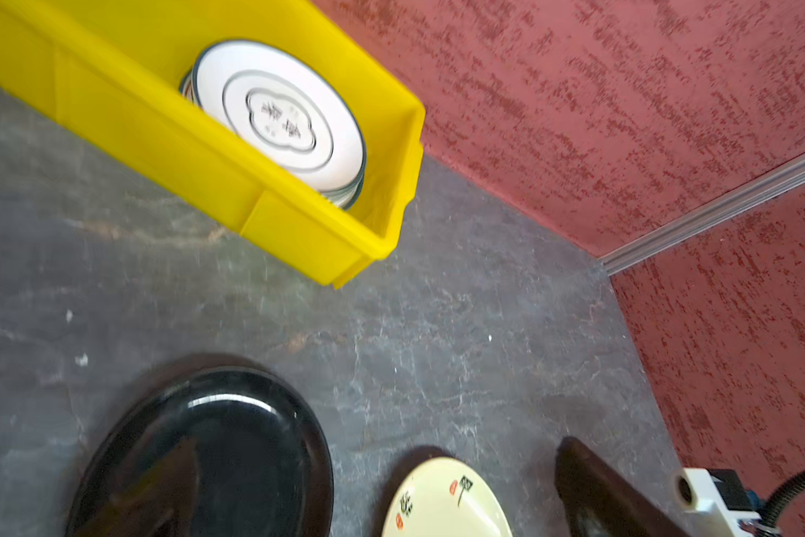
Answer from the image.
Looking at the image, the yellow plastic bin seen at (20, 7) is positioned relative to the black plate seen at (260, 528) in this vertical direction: up.
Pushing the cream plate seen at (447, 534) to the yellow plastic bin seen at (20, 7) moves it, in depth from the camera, closer
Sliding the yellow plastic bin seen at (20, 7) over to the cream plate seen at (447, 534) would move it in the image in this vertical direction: down.
